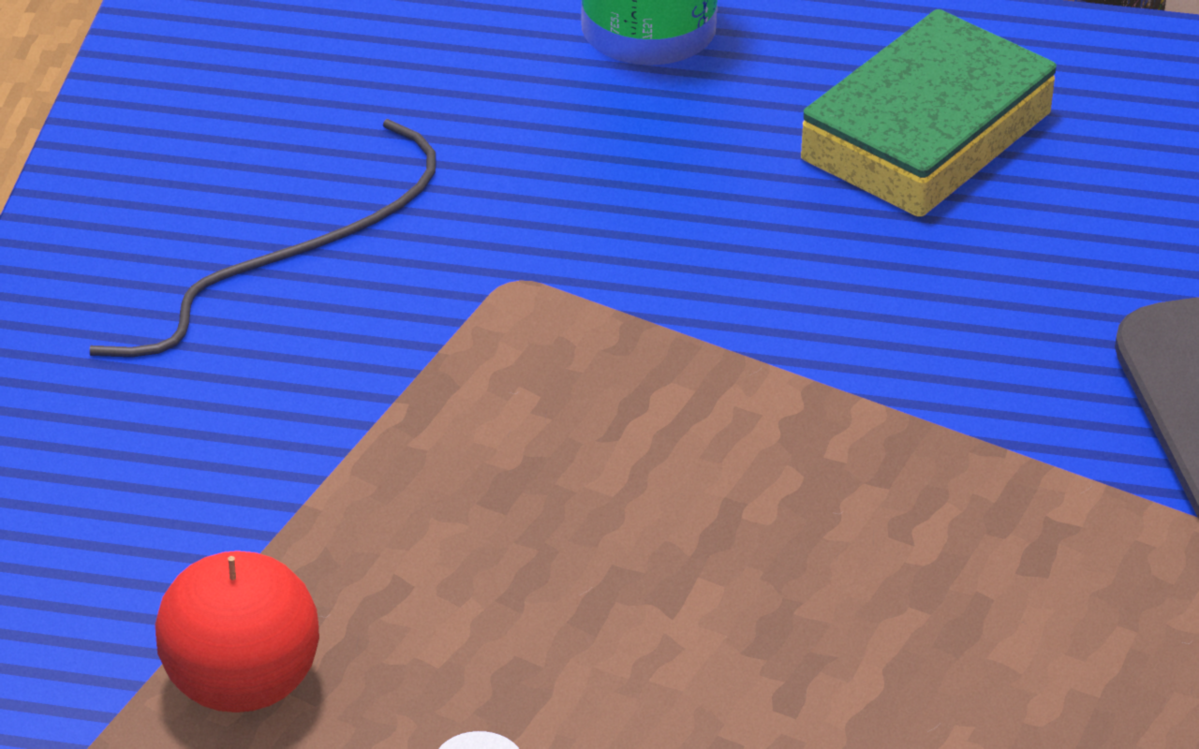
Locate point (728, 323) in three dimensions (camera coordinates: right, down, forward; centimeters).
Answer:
(5.6, -2.2, 150.7)

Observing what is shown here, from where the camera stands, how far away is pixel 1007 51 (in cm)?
161.1

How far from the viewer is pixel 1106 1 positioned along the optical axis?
2466mm

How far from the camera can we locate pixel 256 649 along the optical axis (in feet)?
4.232

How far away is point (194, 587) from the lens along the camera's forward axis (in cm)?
130.0

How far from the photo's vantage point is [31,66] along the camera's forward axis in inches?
121.14

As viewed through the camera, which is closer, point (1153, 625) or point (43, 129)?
point (1153, 625)

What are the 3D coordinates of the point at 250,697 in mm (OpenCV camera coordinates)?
(-131, 122, 1300)

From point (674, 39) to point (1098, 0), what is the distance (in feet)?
2.932

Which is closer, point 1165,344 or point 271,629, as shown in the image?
point 271,629

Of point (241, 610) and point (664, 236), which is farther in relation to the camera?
point (664, 236)

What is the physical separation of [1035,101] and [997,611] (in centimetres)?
32.3

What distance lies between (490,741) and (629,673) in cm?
22.2

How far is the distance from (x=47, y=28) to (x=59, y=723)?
1872mm

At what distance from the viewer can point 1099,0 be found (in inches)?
97.20

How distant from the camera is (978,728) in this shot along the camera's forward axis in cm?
132.4

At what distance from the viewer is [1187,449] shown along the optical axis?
143.0 centimetres
